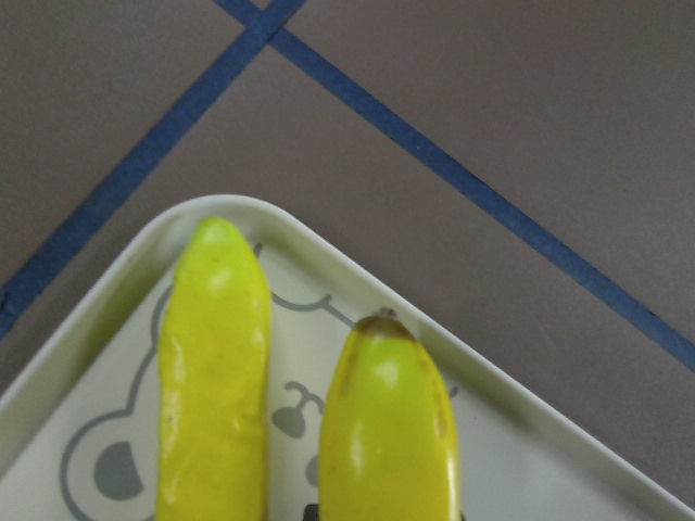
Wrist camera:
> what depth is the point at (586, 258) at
Around 199 millimeters.
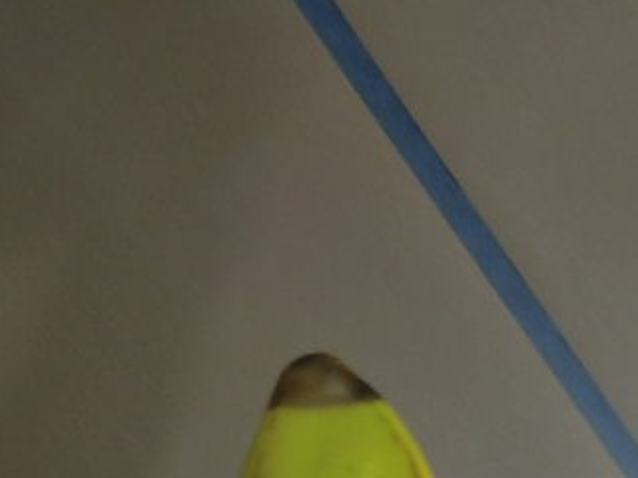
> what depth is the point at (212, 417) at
Around 249 millimeters.
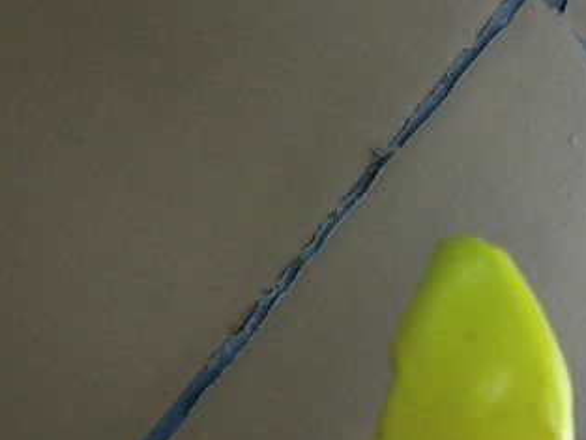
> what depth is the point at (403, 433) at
Around 174 millimeters.
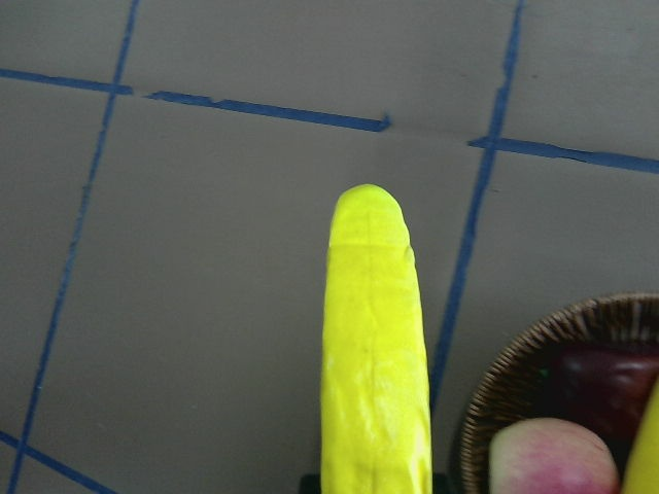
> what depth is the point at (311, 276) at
Around 428 millimeters.
